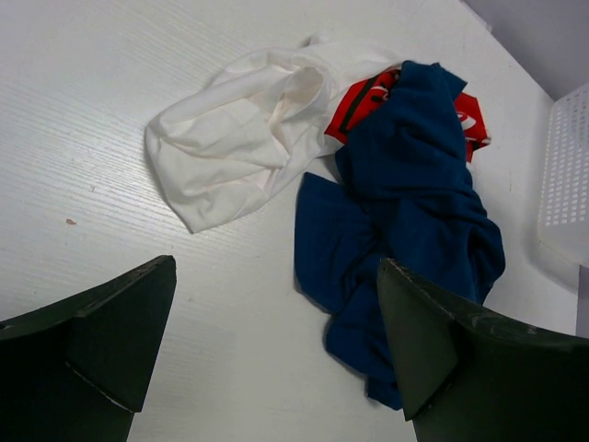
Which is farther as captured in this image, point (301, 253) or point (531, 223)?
point (531, 223)

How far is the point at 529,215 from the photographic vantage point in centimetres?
61.5

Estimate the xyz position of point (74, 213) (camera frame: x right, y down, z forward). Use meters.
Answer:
(-0.161, -0.009, 0.270)

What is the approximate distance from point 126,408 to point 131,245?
7.95 inches

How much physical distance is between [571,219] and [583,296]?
256 mm

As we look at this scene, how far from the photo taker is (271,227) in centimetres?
35.5

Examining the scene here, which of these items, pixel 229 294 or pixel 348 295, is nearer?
pixel 229 294

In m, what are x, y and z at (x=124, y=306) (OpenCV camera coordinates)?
(-0.048, 0.024, 0.105)

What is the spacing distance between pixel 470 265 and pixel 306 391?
216mm

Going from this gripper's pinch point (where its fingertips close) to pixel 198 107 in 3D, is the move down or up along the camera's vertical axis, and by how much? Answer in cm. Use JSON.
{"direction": "up", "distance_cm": 11.2}

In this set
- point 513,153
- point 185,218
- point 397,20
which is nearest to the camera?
point 185,218

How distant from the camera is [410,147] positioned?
13.43 inches

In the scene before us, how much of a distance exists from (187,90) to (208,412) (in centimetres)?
28.3

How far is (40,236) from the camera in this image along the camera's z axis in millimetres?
258

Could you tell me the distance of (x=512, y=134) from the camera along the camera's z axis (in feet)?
1.975

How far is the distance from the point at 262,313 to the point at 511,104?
56.1cm

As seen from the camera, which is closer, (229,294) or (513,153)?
(229,294)

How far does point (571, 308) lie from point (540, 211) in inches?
8.42

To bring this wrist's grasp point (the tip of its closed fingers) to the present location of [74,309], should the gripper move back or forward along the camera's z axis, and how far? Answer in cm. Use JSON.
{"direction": "back", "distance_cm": 6.0}

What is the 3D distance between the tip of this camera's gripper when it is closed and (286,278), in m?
0.214

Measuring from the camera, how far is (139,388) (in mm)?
115

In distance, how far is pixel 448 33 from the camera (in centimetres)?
52.7

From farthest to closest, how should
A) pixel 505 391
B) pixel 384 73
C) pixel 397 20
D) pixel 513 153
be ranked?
pixel 513 153 → pixel 397 20 → pixel 384 73 → pixel 505 391

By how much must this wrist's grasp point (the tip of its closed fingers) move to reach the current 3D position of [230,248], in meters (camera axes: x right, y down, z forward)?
(-0.047, 0.005, 0.182)

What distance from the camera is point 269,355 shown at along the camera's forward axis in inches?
13.61

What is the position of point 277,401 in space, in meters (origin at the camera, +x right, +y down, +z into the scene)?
(-0.010, 0.170, 0.347)

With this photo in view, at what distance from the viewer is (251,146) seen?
316 mm
